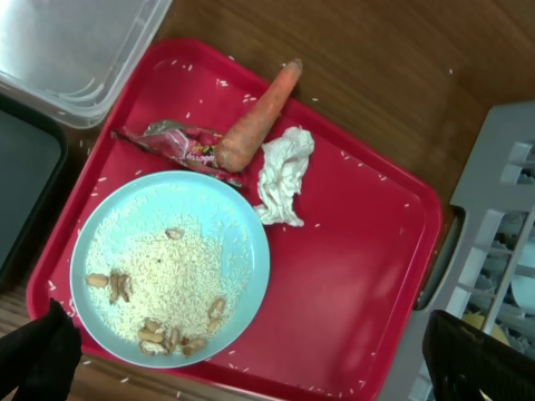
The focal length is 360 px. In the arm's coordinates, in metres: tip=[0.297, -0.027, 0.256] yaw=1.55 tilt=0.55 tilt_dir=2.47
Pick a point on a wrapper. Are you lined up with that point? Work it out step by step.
Wrapper: at (173, 142)
Going straight down, the gripper lands at: (151, 230)
Error right in the image: about 0.019 m
Error up in the image: about 0.083 m
Image right, in the arm's axes = (cos(yaw), sin(yaw)) = (cos(1.55), sin(1.55)) = (0.021, 1.000)
Image up, in the arm's axes = (-sin(yaw), cos(yaw)) = (-1.000, 0.021)
Move = error right * image right + error up * image up = 0.019 * (0.021, 1.000) + 0.083 * (-1.000, 0.021) = (-0.083, 0.021) m
Target = tip + move = (0.297, -0.027) + (-0.083, 0.021) = (0.214, -0.006) m
Length of the move = sqrt((-0.083)^2 + 0.021^2) = 0.086 m
Lined up (within 0.02 m)? 0.086 >= 0.02, so no
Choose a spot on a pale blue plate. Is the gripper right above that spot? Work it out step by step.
Pale blue plate: at (227, 217)
Going straight down, the gripper lands at: (151, 230)
Error right in the image: about 0.074 m
Error up in the image: about 0.012 m
Image right, in the arm's axes = (cos(yaw), sin(yaw)) = (cos(1.55), sin(1.55)) = (0.021, 1.000)
Image up, in the arm's axes = (-sin(yaw), cos(yaw)) = (-1.000, 0.021)
Move = error right * image right + error up * image up = 0.074 * (0.021, 1.000) + 0.012 * (-1.000, 0.021) = (-0.010, 0.074) m
Target = tip + move = (0.297, -0.027) + (-0.010, 0.074) = (0.287, 0.047) m
Length of the move = sqrt((-0.010)^2 + 0.074^2) = 0.075 m
Lined up (within 0.02 m)? 0.075 >= 0.02, so no
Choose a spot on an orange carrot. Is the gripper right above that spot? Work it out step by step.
Orange carrot: at (256, 111)
Going straight down, the gripper lands at: (151, 230)
Error right in the image: about 0.094 m
Error up in the image: about 0.113 m
Image right, in the arm's axes = (cos(yaw), sin(yaw)) = (cos(1.55), sin(1.55)) = (0.021, 1.000)
Image up, in the arm's axes = (-sin(yaw), cos(yaw)) = (-1.000, 0.021)
Move = error right * image right + error up * image up = 0.094 * (0.021, 1.000) + 0.113 * (-1.000, 0.021) = (-0.111, 0.096) m
Target = tip + move = (0.297, -0.027) + (-0.111, 0.096) = (0.186, 0.069) m
Length of the move = sqrt((-0.111)^2 + 0.096^2) = 0.147 m
Lined up (within 0.02 m)? 0.147 >= 0.02, so no
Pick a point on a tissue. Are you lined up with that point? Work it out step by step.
Tissue: at (283, 177)
Going straight down, the gripper lands at: (151, 230)
Error right in the image: about 0.125 m
Error up in the image: about 0.052 m
Image right, in the arm's axes = (cos(yaw), sin(yaw)) = (cos(1.55), sin(1.55)) = (0.021, 1.000)
Image up, in the arm's axes = (-sin(yaw), cos(yaw)) = (-1.000, 0.021)
Move = error right * image right + error up * image up = 0.125 * (0.021, 1.000) + 0.052 * (-1.000, 0.021) = (-0.049, 0.126) m
Target = tip + move = (0.297, -0.027) + (-0.049, 0.126) = (0.248, 0.099) m
Length of the move = sqrt((-0.049)^2 + 0.126^2) = 0.135 m
Lined up (within 0.02 m)? 0.135 >= 0.02, so no
